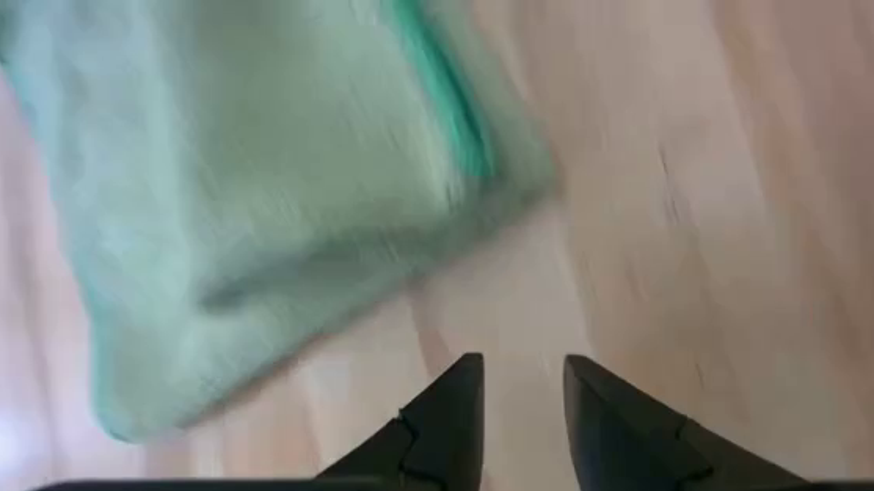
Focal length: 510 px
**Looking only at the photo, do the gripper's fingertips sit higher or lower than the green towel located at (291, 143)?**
lower

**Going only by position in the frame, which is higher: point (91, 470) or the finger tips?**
the finger tips

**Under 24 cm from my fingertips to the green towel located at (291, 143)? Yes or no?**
yes

